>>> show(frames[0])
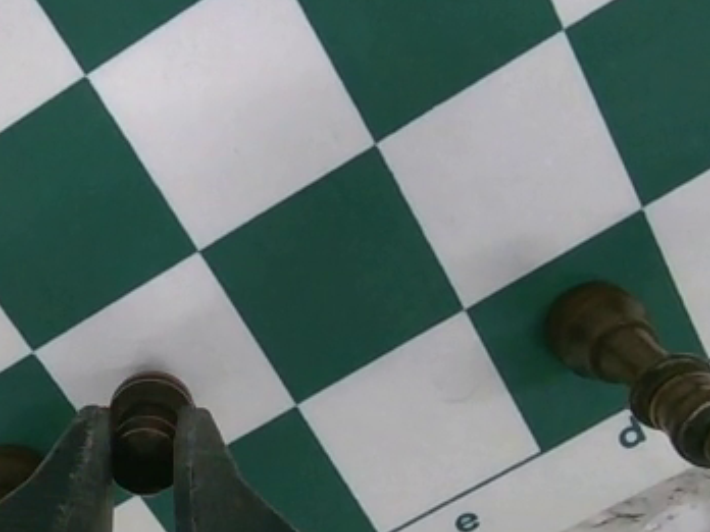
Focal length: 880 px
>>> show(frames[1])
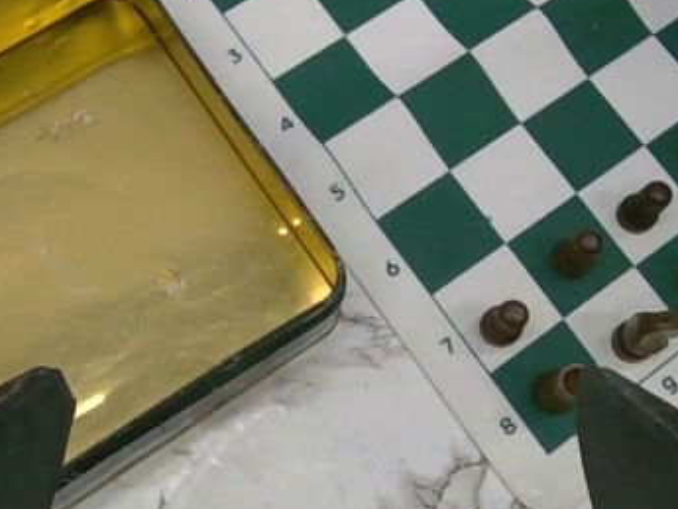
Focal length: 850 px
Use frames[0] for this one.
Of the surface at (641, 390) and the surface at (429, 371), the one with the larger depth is the surface at (429, 371).
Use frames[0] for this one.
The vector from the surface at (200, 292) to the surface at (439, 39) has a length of 6 cm.
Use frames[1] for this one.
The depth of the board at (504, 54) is 36 cm.
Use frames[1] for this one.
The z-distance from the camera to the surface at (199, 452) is 31 cm.
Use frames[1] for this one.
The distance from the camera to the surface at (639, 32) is 36 cm.
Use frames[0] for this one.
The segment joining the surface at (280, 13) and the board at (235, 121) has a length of 2 cm.
